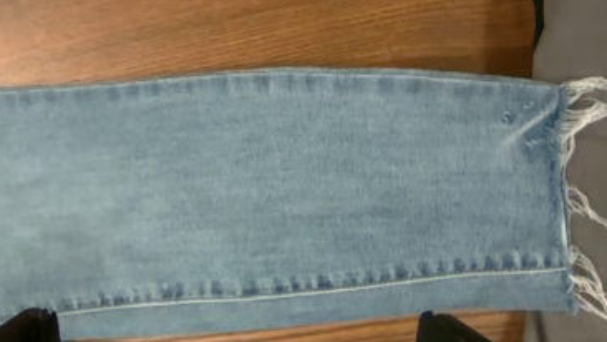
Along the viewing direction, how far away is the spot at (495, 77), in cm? 30.9 cm
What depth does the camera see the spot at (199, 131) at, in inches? 13.2 in
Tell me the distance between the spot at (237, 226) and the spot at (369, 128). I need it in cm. 10.0 cm
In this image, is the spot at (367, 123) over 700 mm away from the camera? no
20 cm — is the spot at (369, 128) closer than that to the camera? no
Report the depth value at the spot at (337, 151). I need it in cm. 32.5 cm
